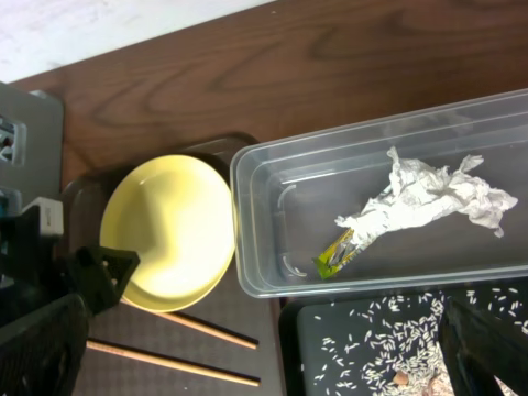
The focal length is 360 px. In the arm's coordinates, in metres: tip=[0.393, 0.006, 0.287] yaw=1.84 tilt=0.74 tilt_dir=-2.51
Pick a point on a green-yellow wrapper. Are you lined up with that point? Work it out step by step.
Green-yellow wrapper: at (342, 252)
Going straight down, the gripper lands at: (348, 299)
Gap right in the image ≈ 0.001 m
Gap up in the image ≈ 0.043 m
Image right, in the arm's axes = (cos(yaw), sin(yaw)) = (cos(1.84), sin(1.84)) = (-0.266, 0.964)
Image up, in the arm's axes = (-sin(yaw), cos(yaw)) = (-0.964, -0.266)
Move = gap right * image right + gap up * image up = 0.001 * (-0.266, 0.964) + 0.043 * (-0.964, -0.266) = (-0.042, -0.010) m
Goal = tip + move = (0.393, 0.006) + (-0.042, -0.010) = (0.351, -0.004) m
Distance to move = sqrt((-0.042)^2 + (-0.010)^2) = 0.043 m
Lined up (within 0.02 m)? 0.043 >= 0.02, so no
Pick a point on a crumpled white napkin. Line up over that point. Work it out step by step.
Crumpled white napkin: at (427, 193)
Going straight down, the gripper lands at: (348, 299)
Gap right in the image ≈ 0.077 m
Gap up in the image ≈ 0.092 m
Image right, in the arm's axes = (cos(yaw), sin(yaw)) = (cos(1.84), sin(1.84)) = (-0.266, 0.964)
Image up, in the arm's axes = (-sin(yaw), cos(yaw)) = (-0.964, -0.266)
Move = gap right * image right + gap up * image up = 0.077 * (-0.266, 0.964) + 0.092 * (-0.964, -0.266) = (-0.109, 0.050) m
Goal = tip + move = (0.393, 0.006) + (-0.109, 0.050) = (0.284, 0.056) m
Distance to move = sqrt((-0.109)^2 + 0.050^2) = 0.120 m
Lined up before the move (within 0.02 m)? 0.120 >= 0.02, so no
